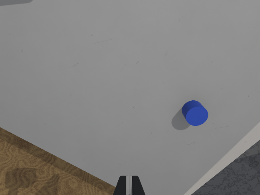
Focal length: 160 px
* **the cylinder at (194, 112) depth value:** 223 mm
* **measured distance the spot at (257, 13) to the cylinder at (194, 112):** 140 mm
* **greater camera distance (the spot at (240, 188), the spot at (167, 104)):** the spot at (240, 188)
